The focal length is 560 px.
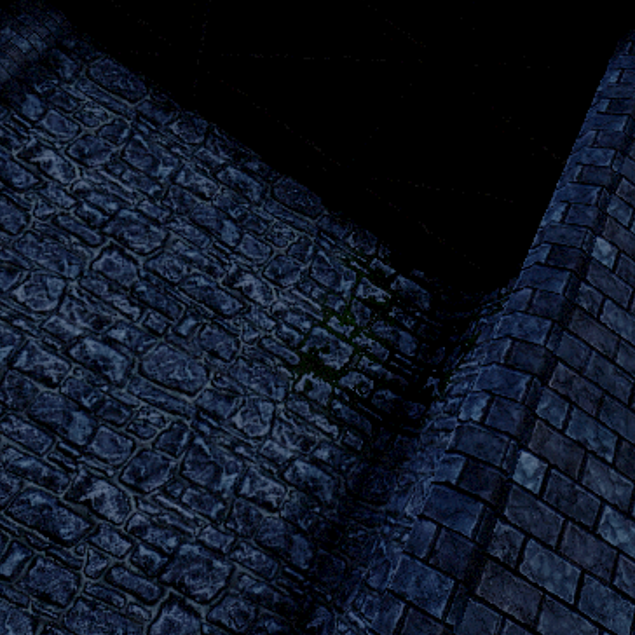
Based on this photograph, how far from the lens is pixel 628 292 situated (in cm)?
344

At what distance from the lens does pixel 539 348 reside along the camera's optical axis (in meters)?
3.23

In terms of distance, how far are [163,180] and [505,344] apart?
7195mm

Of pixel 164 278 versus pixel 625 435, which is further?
pixel 164 278

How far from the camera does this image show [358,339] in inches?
374

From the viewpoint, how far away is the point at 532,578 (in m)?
2.90

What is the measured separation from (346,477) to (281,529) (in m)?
1.16

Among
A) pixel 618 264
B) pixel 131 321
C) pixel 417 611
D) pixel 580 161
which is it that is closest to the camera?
pixel 417 611

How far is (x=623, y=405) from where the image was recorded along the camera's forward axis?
128 inches

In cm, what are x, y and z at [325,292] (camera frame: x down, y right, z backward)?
(-48, 17, -949)

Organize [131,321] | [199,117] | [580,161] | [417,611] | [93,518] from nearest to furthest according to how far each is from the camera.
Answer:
[417,611] < [580,161] < [93,518] < [131,321] < [199,117]

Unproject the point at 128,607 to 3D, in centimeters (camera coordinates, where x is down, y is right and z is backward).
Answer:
(359, -233, -803)

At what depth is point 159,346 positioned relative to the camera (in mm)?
8650

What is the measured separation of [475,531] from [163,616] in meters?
6.47

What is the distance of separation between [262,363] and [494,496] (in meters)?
6.29

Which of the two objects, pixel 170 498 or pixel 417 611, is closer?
pixel 417 611

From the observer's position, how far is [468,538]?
291cm

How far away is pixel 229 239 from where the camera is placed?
9.21m

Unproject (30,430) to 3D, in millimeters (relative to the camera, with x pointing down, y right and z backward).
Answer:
(1375, -3684, -8062)

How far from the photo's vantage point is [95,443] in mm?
8230

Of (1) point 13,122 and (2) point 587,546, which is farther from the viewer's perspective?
(1) point 13,122

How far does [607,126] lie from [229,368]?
647cm

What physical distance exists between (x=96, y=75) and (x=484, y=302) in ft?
24.2
